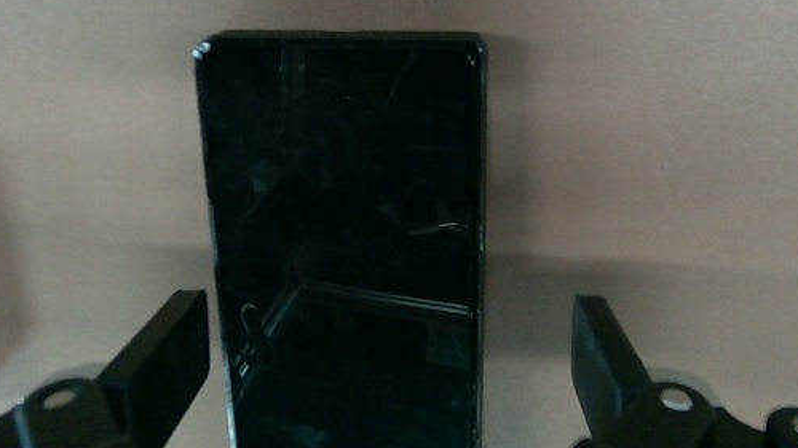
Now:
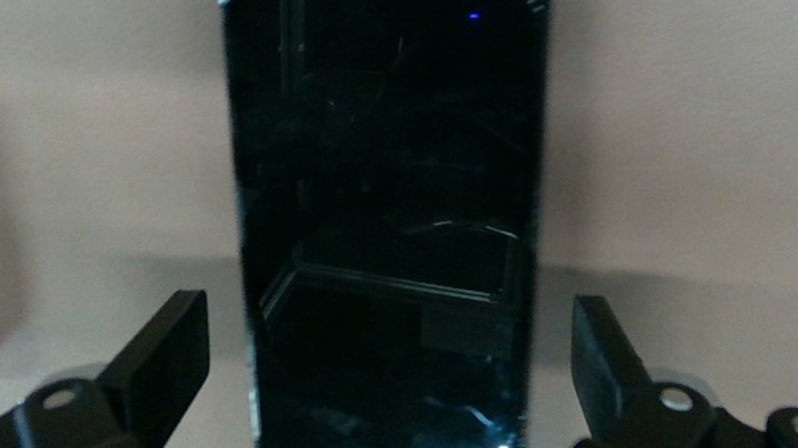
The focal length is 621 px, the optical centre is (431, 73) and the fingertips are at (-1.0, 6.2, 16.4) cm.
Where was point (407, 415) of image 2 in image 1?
[373, 425]
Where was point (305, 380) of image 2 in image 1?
[277, 398]
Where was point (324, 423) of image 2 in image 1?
[294, 438]
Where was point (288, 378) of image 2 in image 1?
[261, 396]
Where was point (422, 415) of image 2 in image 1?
[385, 427]
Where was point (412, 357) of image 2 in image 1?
[376, 371]
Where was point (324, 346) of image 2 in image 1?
[295, 363]
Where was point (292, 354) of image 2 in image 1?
[266, 371]
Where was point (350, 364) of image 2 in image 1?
[318, 379]
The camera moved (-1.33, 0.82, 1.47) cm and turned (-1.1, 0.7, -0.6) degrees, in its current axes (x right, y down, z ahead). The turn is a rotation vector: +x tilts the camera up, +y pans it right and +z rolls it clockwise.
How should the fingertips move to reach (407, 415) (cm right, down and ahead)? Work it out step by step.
Match in image 1: (373, 425)
Lens distortion: small
Corrected for the turn = (373, 425) rotated by (1.1, -0.7, 0.6) degrees = (362, 409)
Shift in x = 362 - 407 = -45 px
Pixels from centre = 362 - 431 = -69 px
Depth = (focal length * move right - pixels from centre * move ahead) / shift = (621 * (-1.33) - (-69) * 1.47) / (-45) = (-825.93 - (-101.43)) / (-45) = -724.5 / (-45) = 16.1 cm
Right of the camera = (x - centre x) * depth / focal length = (407 - 431) * 16.1 / 621 = -0.6 cm
Down from the camera = (y - centre y) * depth / focal length = (415 - 73) * 16.1 / 621 = 8.9 cm
Offset = (right, down, depth) - fingertips = (-0.6, 8.9, 16.1) - (-1.0, 6.2, 16.4) = (0.4, 2.7, -0.3) cm
Between the fingers? no
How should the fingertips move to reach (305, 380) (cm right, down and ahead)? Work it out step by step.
Match in image 1: (277, 398)
Lens distortion: small
Corrected for the turn = (277, 398) rotated by (1.1, -0.7, 0.6) degrees = (267, 382)
Shift in x = 267 - 305 = -38 px
Pixels from centre = 267 - 431 = -164 px
Depth = (focal length * move right - pixels from centre * move ahead) / shift = (621 * (-1.33) - (-164) * 1.47) / (-38) = (-825.93 - (-241.08)) / (-38) = -584.85 / (-38) = 15.4 cm
Right of the camera = (x - centre x) * depth / focal length = (305 - 431) * 15.4 / 621 = -3.1 cm
Down from the camera = (y - centre y) * depth / focal length = (380 - 73) * 15.4 / 621 = 7.6 cm
Offset = (right, down, depth) - fingertips = (-3.1, 7.6, 15.4) - (-1.0, 6.2, 16.4) = (-2.1, 1.4, -1.0) cm
Between the fingers? maybe
